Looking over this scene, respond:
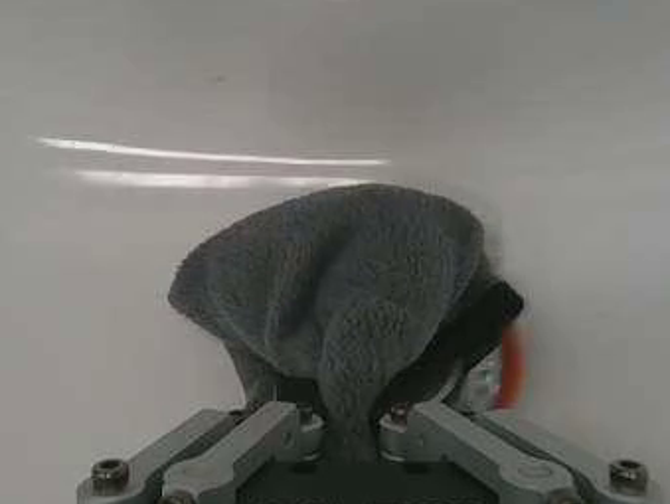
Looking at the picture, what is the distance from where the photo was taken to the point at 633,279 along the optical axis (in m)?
0.232

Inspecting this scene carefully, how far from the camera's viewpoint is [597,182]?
0.770 ft

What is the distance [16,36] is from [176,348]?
0.388 feet

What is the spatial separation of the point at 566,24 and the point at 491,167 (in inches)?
1.89

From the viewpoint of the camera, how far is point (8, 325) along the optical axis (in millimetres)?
270

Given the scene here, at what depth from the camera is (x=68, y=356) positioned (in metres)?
0.265

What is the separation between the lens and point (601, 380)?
0.756ft

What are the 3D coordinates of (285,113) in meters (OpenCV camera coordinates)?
(-0.016, -0.045, 0.251)

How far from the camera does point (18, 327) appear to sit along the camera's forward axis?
0.269 metres

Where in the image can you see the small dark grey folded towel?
[344, 281]

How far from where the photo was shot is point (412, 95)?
0.239 m

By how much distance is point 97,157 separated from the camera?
26.8 cm

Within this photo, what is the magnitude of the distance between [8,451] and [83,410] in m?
0.030

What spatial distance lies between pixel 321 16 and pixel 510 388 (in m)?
0.125

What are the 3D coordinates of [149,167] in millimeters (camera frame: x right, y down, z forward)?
(-65, -30, 266)
